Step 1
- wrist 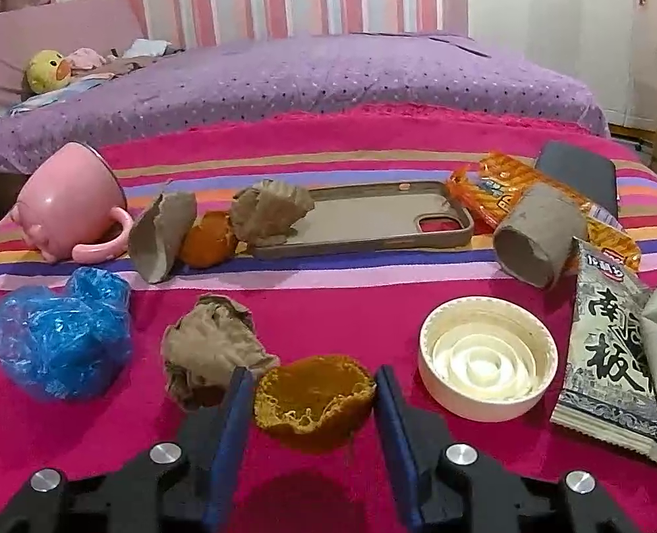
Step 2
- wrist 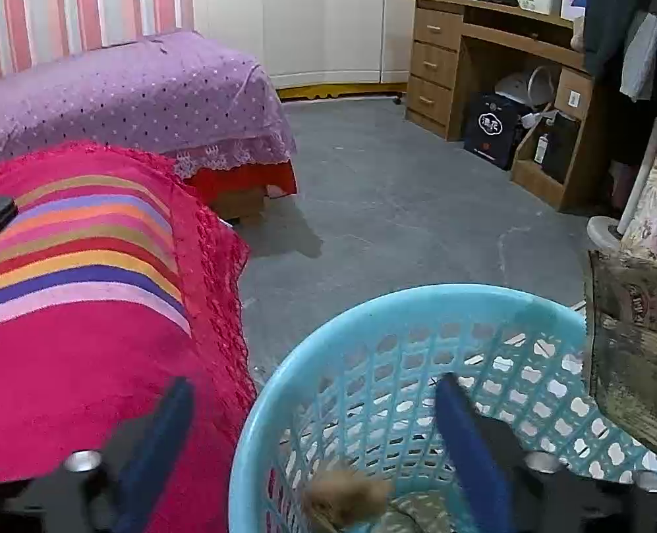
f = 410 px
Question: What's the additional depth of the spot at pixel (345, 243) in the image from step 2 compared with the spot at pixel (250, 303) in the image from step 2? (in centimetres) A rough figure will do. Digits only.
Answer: 22

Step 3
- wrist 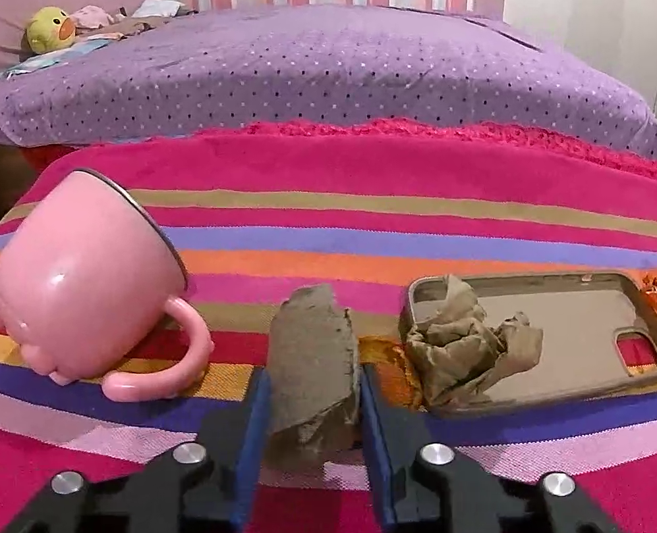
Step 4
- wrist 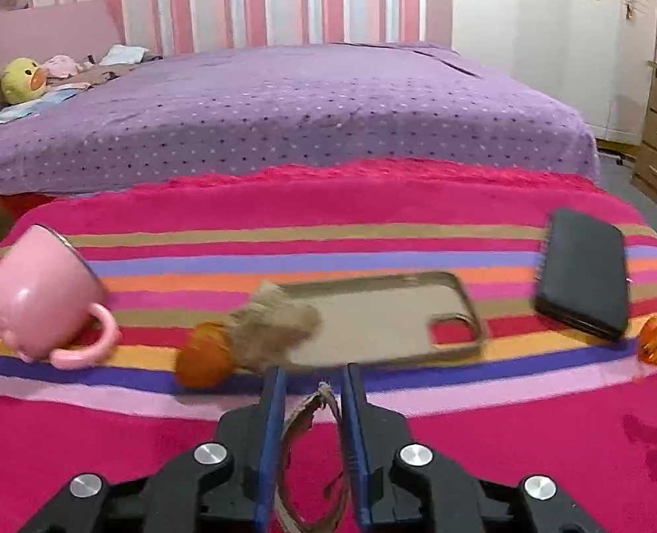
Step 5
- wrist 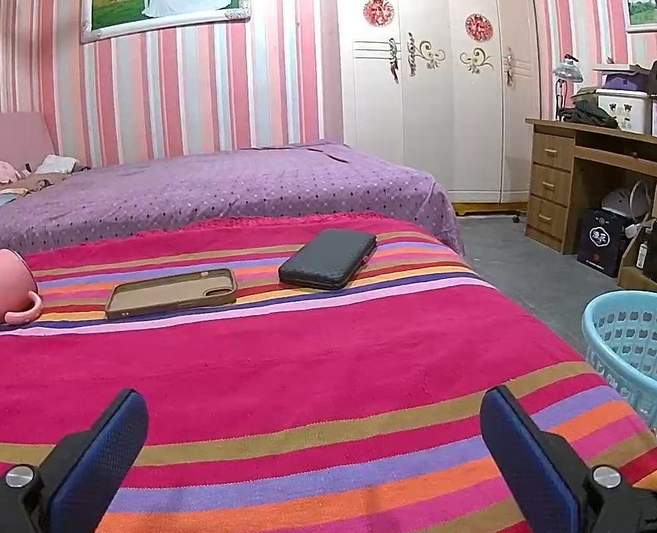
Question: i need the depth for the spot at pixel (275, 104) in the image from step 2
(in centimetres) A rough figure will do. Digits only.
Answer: 95

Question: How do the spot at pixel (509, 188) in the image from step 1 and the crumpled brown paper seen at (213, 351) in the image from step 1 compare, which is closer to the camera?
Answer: crumpled brown paper seen at (213, 351) in the image from step 1

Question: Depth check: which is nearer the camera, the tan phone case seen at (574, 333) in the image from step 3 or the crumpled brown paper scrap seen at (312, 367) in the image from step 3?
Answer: crumpled brown paper scrap

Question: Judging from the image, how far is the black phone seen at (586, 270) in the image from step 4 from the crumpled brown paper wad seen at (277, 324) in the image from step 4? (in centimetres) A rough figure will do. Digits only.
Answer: 24

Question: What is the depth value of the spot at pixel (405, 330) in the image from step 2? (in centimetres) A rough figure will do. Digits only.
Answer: 24

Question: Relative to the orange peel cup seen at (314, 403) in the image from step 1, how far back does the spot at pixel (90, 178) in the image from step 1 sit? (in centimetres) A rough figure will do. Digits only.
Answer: 14

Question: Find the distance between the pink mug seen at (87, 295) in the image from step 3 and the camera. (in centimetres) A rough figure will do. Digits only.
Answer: 13

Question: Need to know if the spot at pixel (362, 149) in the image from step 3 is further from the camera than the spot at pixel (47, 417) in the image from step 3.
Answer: Yes.

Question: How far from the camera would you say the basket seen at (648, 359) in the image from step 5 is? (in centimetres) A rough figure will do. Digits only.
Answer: 42

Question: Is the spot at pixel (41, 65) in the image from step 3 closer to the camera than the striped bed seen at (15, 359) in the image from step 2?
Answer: No.

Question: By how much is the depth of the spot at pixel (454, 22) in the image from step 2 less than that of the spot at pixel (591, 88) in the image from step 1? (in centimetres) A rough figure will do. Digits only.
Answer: 42

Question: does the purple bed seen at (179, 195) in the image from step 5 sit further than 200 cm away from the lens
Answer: No.

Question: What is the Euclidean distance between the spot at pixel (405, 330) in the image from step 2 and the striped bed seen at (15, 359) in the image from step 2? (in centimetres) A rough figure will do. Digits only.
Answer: 23

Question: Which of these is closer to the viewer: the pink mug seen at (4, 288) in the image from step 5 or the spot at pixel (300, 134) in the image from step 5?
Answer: pink mug seen at (4, 288) in the image from step 5

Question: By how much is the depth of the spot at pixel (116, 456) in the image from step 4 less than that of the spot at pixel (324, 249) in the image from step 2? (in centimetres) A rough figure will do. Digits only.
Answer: 96

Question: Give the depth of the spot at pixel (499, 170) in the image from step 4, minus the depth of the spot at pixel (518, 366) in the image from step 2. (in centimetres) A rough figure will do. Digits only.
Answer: 17

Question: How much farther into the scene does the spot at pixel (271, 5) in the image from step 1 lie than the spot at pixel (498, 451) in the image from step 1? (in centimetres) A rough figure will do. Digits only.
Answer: 226

